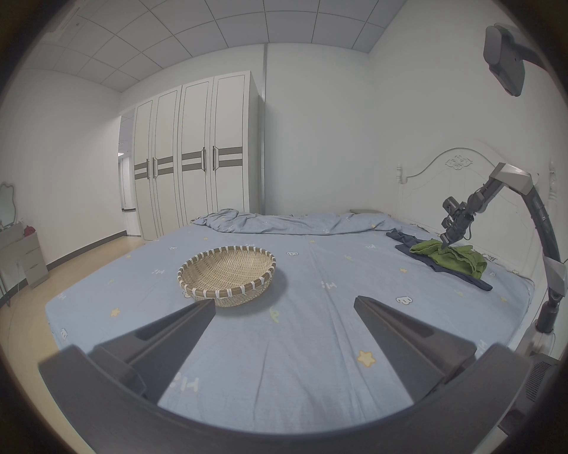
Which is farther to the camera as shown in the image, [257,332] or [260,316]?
[260,316]

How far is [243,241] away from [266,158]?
137.0 centimetres

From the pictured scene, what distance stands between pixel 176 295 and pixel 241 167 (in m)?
1.262

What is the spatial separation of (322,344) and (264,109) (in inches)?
87.94

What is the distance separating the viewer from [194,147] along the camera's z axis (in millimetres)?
1303

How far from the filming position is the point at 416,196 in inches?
42.51

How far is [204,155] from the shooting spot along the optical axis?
1325 mm

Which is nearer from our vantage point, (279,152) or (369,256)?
(369,256)

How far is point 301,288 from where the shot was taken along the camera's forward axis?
423 mm

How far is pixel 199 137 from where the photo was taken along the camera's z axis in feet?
4.197

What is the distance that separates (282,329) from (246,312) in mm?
97

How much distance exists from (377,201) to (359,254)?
160.0 centimetres

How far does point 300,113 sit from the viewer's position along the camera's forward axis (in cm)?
165.3

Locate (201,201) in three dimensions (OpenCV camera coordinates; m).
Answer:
(-0.858, -0.261, 1.443)

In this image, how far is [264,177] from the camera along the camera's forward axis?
1866 millimetres

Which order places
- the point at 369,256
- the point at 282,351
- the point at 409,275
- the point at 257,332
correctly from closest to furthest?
the point at 282,351 → the point at 257,332 → the point at 409,275 → the point at 369,256

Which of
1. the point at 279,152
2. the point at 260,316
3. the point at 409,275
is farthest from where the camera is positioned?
the point at 279,152

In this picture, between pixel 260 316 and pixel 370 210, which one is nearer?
pixel 260 316

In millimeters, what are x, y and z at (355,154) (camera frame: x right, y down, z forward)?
(912, -940, 1761)

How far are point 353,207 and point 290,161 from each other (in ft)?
3.308

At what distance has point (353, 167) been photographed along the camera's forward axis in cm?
180.6

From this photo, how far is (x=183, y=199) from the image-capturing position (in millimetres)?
1436

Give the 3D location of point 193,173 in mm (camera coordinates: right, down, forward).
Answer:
(-929, -545, 1370)
